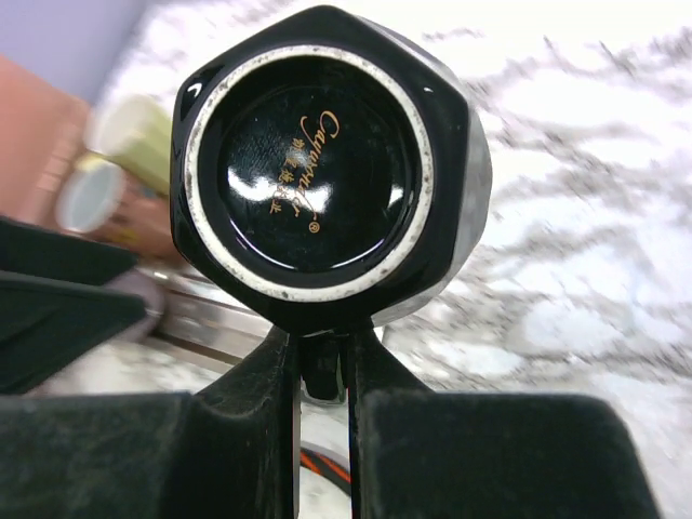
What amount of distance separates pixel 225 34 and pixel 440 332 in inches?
21.54

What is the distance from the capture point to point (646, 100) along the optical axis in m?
0.369

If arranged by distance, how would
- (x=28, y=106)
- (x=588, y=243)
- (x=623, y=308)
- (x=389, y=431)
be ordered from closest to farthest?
1. (x=389, y=431)
2. (x=623, y=308)
3. (x=588, y=243)
4. (x=28, y=106)

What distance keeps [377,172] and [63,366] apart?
0.555 feet

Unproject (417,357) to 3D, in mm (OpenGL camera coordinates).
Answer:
(59, -81, -362)

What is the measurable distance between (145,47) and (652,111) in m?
0.723

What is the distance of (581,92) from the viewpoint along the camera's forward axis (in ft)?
1.290

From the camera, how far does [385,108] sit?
8.9 centimetres

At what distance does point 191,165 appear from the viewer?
9.2cm

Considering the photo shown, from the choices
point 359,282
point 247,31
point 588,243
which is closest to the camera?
point 359,282

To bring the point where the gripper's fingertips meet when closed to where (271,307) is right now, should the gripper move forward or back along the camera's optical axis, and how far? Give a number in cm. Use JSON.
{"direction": "back", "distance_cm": 5.6}

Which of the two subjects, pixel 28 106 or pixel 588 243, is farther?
pixel 28 106

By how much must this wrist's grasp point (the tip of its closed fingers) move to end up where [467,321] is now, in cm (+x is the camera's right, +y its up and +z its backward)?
(10.6, -3.0, -20.9)

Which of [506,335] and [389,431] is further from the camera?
[506,335]

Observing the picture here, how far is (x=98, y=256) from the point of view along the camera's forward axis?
0.872ft

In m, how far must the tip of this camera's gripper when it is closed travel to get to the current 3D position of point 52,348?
0.124

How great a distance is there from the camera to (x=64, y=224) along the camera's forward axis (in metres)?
0.432

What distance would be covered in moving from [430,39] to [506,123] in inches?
6.00

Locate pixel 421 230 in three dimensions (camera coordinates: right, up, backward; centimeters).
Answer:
(1.5, 0.7, -8.7)

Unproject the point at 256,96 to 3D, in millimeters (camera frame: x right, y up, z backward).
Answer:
(-21, 37, -94)

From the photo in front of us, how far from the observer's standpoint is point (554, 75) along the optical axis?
40.9 centimetres

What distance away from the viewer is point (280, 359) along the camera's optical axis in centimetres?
9.8

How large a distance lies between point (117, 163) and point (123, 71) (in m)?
0.356

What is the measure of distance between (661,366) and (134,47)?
0.838 m

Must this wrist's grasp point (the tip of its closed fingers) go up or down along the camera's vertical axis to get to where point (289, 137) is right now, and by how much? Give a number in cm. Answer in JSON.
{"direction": "up", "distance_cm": 4.7}

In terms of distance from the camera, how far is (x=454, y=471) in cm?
3.0
